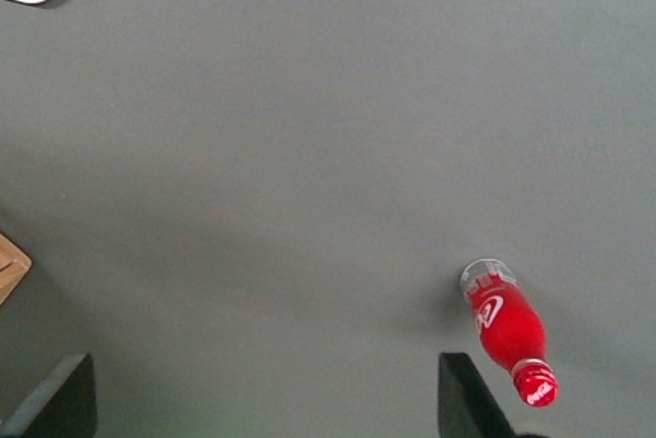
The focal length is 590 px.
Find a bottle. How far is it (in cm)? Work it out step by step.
Location: (509, 331)
Edges: (486, 349), (538, 316)
Apparent size = √((538 − 486)² + (349 − 316)²) = 62 px
Physical size ≈ 5.1 cm
Distance = focal length × physical size / apparent size = 590 × 5.1 / 62 = 48.5 cm
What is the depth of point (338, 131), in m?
0.56
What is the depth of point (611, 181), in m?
0.55
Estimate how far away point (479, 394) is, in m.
0.11
